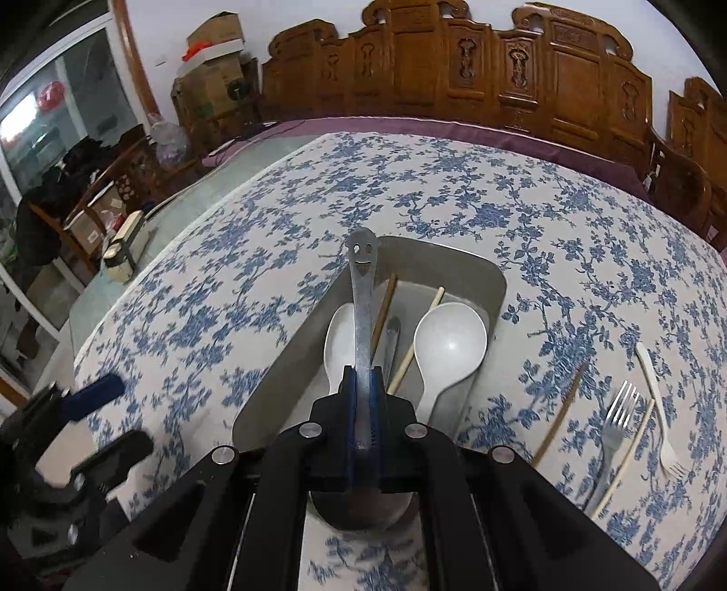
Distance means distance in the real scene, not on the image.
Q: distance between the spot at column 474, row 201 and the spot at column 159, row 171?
65.3 inches
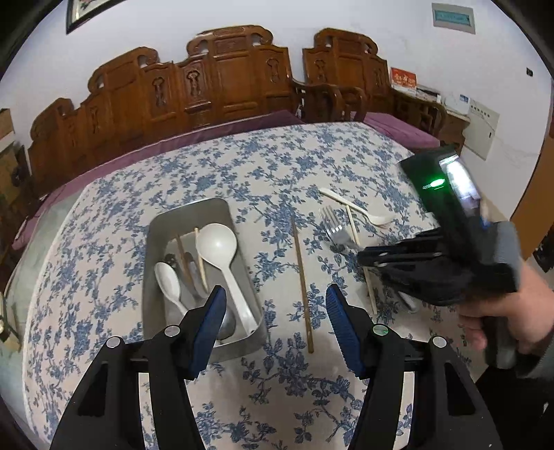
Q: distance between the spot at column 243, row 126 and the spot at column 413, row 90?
58.0 inches
